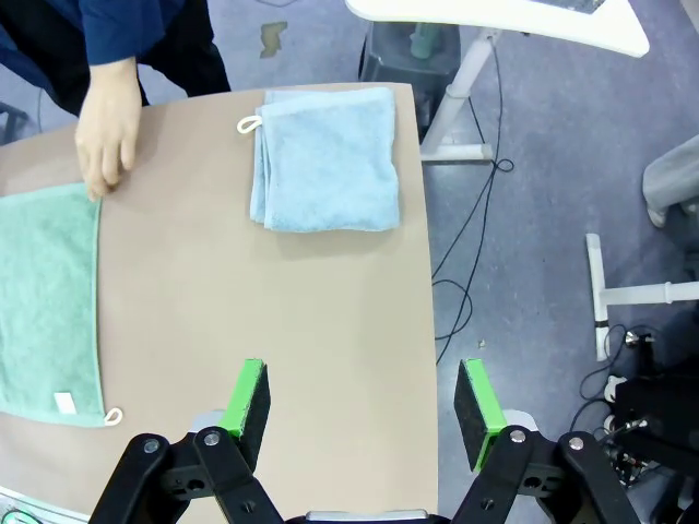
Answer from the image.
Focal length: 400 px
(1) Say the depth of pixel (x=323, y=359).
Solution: 45.1 cm
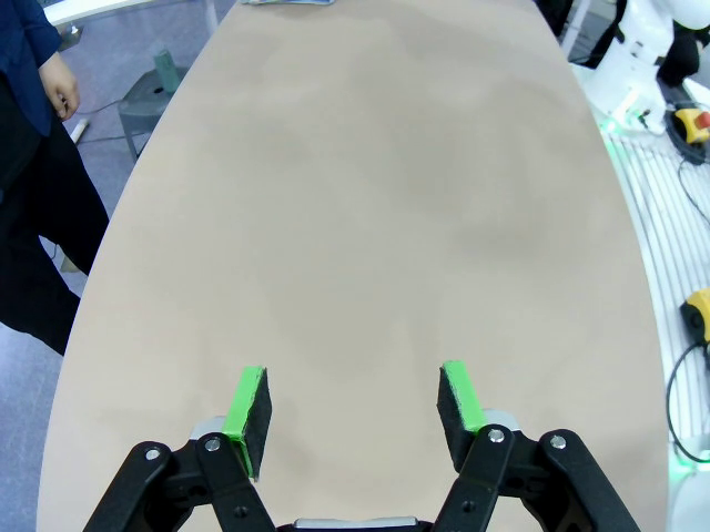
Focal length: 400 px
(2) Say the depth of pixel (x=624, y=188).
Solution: 61.1 cm
